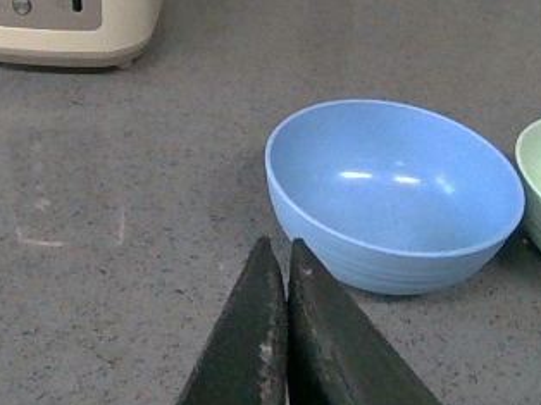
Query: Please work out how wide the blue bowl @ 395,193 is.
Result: 13 cm
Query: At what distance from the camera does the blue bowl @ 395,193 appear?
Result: 41 cm
